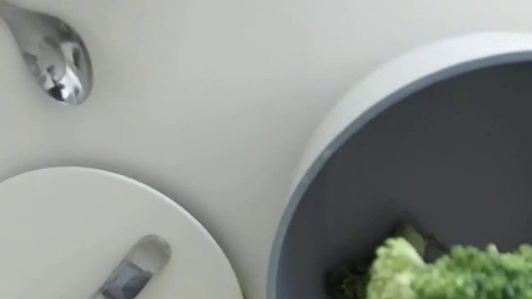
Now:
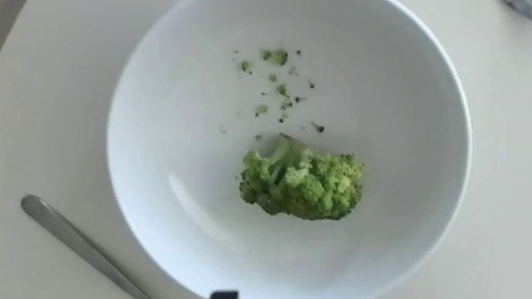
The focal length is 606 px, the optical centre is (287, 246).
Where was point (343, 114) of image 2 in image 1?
out of view
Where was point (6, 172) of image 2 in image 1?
out of view
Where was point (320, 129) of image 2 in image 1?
out of view
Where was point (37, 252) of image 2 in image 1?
out of view
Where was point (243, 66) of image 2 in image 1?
out of view
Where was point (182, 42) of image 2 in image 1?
out of view
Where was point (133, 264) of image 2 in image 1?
out of view
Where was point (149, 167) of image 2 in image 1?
out of view
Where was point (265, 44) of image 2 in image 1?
out of view
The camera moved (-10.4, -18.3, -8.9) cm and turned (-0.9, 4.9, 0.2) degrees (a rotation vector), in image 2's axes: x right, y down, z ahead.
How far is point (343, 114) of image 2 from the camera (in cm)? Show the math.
In image 1: out of view, so can't triangulate
Depth ≈ 34.2 cm
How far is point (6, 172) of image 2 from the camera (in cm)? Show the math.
In image 1: out of view, so can't triangulate
Depth ≈ 36.7 cm
